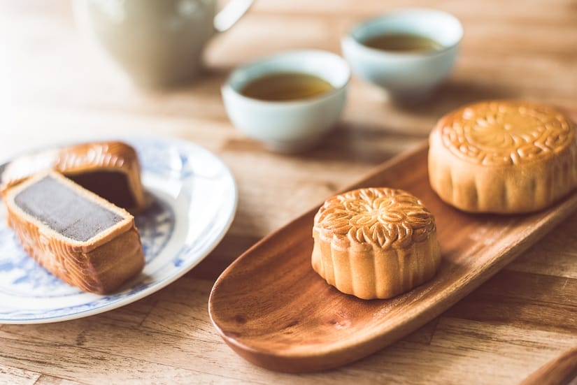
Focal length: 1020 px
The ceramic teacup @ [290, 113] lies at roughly 51.0 centimeters from the camera.
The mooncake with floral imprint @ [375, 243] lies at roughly 40.7 centimeters from the camera.
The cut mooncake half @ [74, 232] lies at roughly 43.2 centimeters from the camera.
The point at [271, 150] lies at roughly 54.4 centimeters from the camera.
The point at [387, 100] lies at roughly 57.9 centimeters from the camera.
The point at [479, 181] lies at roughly 44.3 centimeters from the camera.
